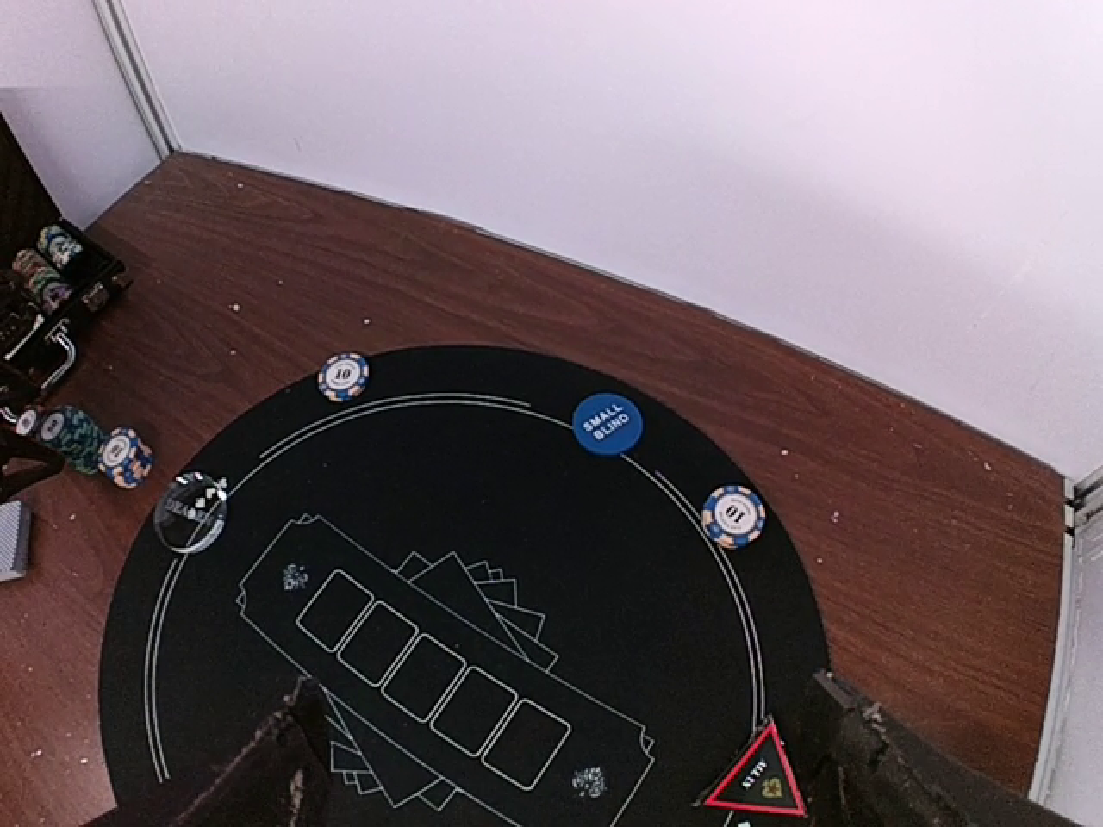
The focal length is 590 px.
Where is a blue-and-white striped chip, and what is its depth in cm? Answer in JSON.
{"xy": [733, 516], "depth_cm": 35.3}
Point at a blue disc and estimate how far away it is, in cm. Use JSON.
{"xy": [607, 421], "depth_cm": 40.4}
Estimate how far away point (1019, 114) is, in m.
0.235
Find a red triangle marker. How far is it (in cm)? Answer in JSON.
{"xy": [760, 784], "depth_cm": 26.6}
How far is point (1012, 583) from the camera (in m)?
0.332
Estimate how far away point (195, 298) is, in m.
0.480
